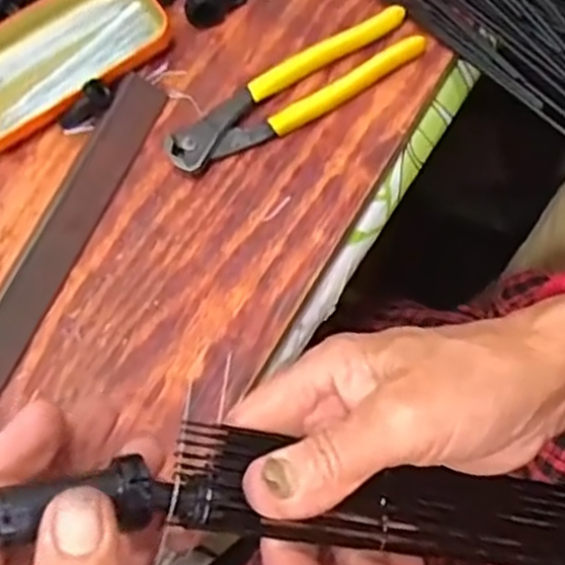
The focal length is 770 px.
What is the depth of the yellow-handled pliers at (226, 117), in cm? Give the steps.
Opposite edges: (168, 156), (405, 19)
Actual size across the line of sight ≈ 16.4 cm
Size in the image = √((405 - 168)² + (156 - 19)²) = 274 px
Depth = focal length · actual size / size in the image = 770 · 16.4 / 274 = 46.1 cm
